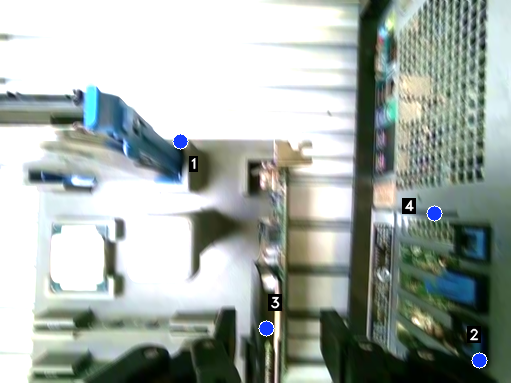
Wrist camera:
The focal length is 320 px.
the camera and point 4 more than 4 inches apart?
yes
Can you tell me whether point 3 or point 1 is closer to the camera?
point 3
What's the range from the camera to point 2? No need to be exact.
5 inches
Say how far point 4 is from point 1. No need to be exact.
7 inches
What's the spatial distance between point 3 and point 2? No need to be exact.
4 inches
